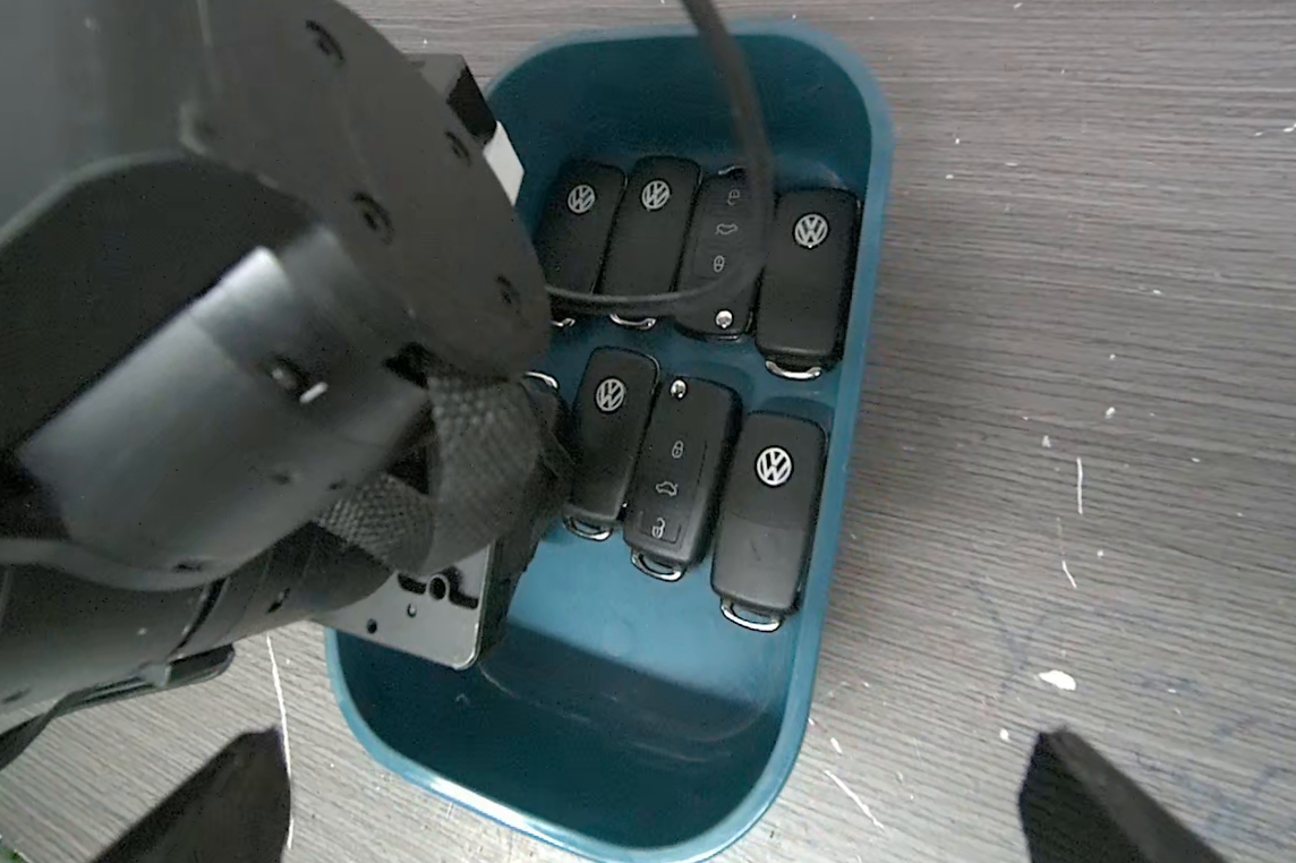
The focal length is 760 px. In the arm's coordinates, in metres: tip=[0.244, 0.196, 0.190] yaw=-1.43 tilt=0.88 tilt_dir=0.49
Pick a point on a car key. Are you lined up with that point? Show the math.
Car key: at (699, 410)
Spot straight below the gripper: (891, 680)
Error right in the image: about -0.058 m
Error up in the image: about 0.084 m
Image right, in the arm's axes = (cos(yaw), sin(yaw)) = (cos(-1.43), sin(-1.43)) = (0.140, -0.990)
Image up, in the arm's axes = (-sin(yaw), cos(yaw)) = (0.990, 0.140)
Move = error right * image right + error up * image up = -0.058 * (0.140, -0.990) + 0.084 * (0.990, 0.140) = (0.075, 0.069) m
Target = tip + move = (0.244, 0.196) + (0.075, 0.069) = (0.319, 0.265) m
Length of the move = sqrt(0.075^2 + 0.069^2) = 0.102 m
Lined up (within 0.02 m)? 0.102 >= 0.02, so no
